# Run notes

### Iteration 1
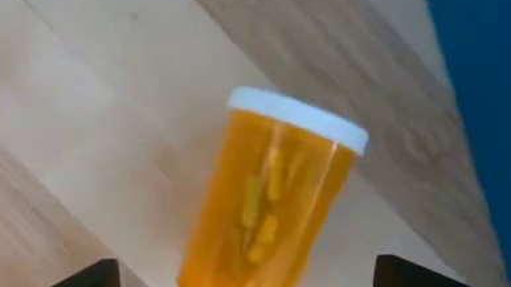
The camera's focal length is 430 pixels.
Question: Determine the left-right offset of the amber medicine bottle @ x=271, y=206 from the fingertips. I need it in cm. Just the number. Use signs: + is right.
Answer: +0.9


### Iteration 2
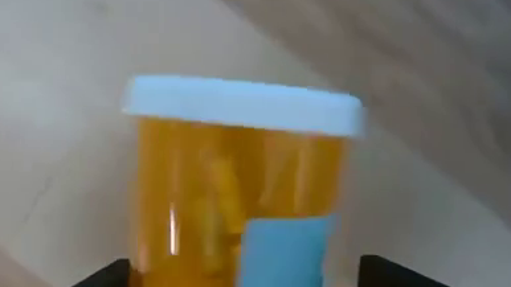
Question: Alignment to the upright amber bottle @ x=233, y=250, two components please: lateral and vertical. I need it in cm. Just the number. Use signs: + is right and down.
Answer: -0.5, -1.9

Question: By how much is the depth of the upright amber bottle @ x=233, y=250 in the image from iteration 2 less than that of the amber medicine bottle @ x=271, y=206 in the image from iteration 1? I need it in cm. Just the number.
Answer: 4.6

